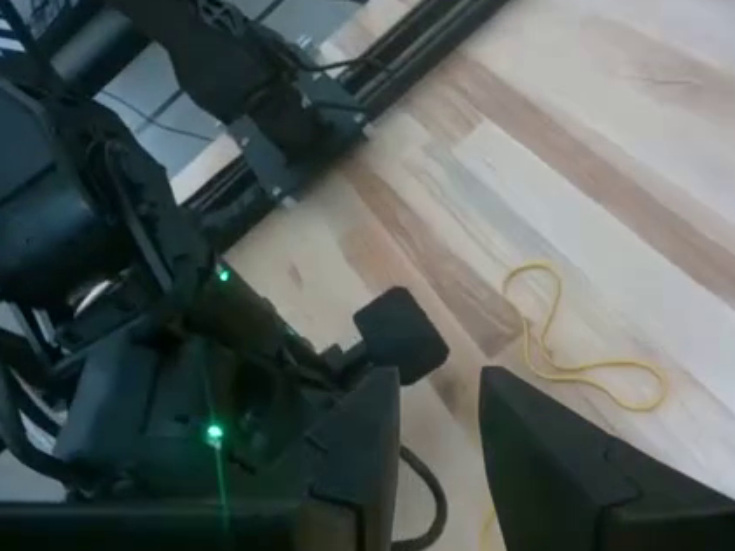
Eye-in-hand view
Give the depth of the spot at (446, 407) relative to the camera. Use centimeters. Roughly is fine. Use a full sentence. The estimated depth of the spot at (446, 407) from the camera is 39cm.
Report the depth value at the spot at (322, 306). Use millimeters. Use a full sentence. The estimated depth of the spot at (322, 306) from the camera is 493mm.
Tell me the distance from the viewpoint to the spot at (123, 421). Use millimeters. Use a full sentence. From where the picture was taken, the spot at (123, 421) is about 212mm away.
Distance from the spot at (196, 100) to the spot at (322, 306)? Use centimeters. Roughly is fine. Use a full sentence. distance from the spot at (322, 306) to the spot at (196, 100) is roughly 21cm
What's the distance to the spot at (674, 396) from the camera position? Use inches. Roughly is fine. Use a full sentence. The estimated depth of the spot at (674, 396) from the camera is 13in.
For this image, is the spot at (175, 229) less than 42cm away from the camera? Yes
